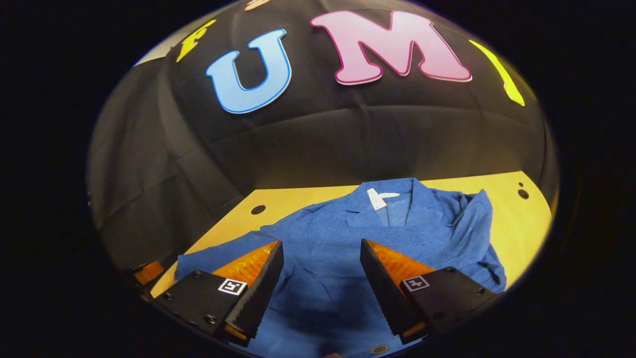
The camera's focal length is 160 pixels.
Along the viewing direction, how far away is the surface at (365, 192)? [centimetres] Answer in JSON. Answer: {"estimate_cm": 42}
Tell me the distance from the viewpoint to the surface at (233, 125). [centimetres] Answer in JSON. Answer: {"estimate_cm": 45}
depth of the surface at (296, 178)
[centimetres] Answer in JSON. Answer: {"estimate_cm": 54}
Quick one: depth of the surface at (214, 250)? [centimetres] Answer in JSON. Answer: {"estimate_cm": 31}
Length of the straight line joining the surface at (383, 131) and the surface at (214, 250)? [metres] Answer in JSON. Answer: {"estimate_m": 0.56}
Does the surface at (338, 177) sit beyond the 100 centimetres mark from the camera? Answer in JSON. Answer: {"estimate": false}
